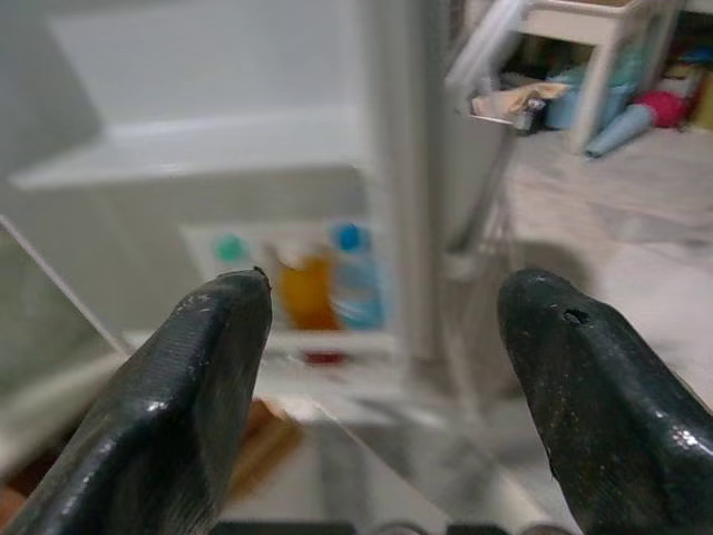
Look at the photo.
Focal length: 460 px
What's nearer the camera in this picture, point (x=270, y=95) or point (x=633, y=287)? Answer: point (x=270, y=95)
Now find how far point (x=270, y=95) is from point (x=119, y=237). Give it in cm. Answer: 24.2
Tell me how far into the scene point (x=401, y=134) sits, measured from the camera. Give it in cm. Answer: 38.9
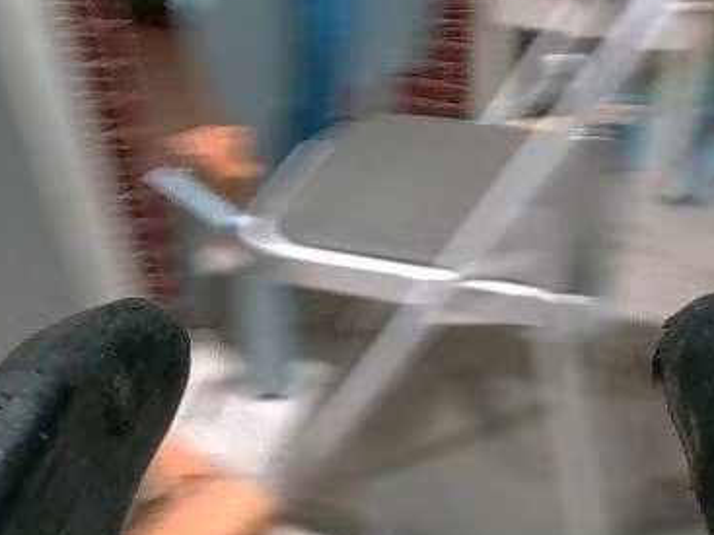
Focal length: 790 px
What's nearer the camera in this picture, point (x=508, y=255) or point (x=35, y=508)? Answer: point (x=35, y=508)
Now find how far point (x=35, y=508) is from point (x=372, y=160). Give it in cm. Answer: 90.3
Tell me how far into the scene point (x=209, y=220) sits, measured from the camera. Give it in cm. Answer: 113.0
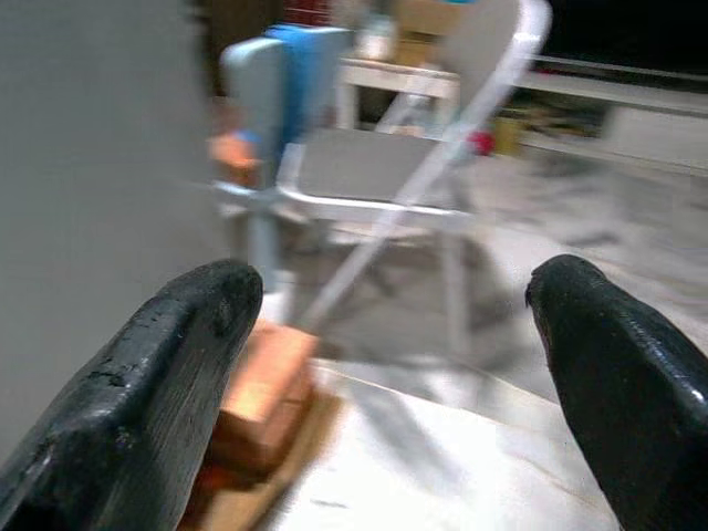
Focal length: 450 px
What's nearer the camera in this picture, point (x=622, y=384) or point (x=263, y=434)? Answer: point (x=622, y=384)
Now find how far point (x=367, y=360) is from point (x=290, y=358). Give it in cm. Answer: 27.8
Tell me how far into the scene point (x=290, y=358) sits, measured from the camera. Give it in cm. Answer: 81.7
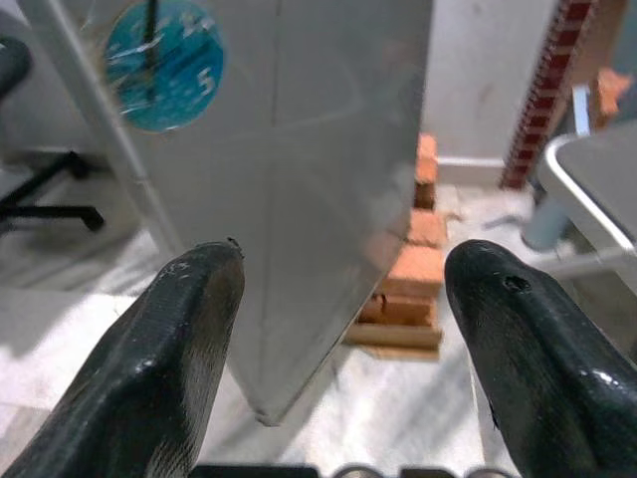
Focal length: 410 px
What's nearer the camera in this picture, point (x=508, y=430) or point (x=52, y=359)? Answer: point (x=508, y=430)
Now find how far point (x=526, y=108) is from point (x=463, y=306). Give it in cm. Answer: 102.0
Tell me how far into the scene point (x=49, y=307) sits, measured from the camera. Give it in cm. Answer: 101.1
